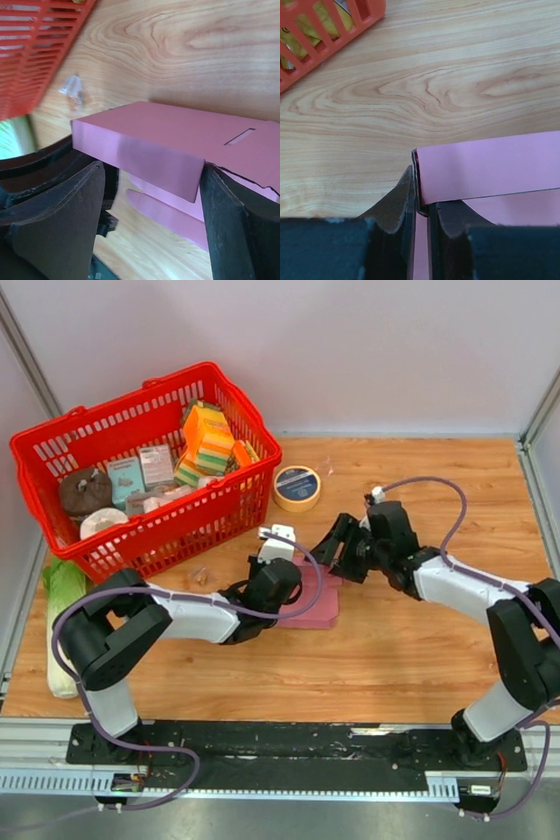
Could you tell me how far to the left or right the box at (x=186, y=140) is from the fingers? Round it.
It's 0.03 m to the right.
